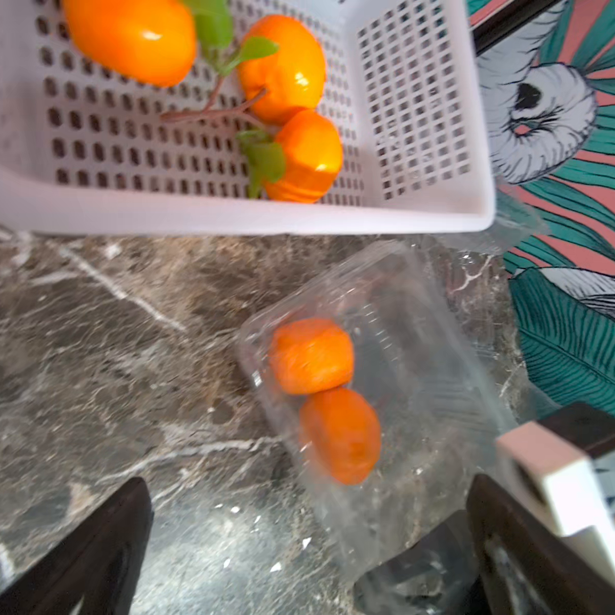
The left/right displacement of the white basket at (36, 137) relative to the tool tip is 14.1 cm left.
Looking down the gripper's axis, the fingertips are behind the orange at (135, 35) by 14.2 cm.
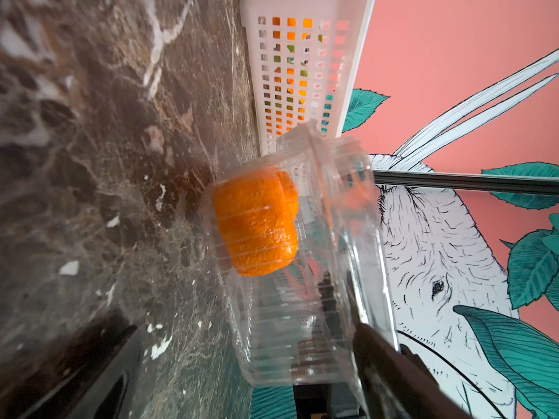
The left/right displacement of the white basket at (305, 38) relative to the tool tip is 5.4 cm right.
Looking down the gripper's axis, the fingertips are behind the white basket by 18.5 cm.
